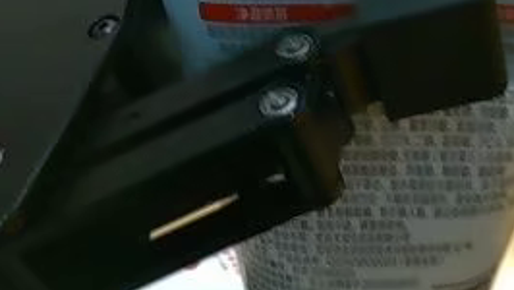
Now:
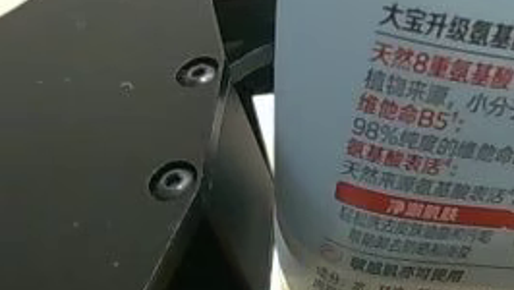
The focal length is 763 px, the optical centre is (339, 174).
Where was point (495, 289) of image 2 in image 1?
hidden
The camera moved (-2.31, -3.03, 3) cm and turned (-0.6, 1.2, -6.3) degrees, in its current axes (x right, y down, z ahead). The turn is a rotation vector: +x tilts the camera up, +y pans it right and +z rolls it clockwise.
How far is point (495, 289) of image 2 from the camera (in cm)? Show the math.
Same point in image 1: hidden, so can't triangulate
Estimated depth ≈ 11.8 cm
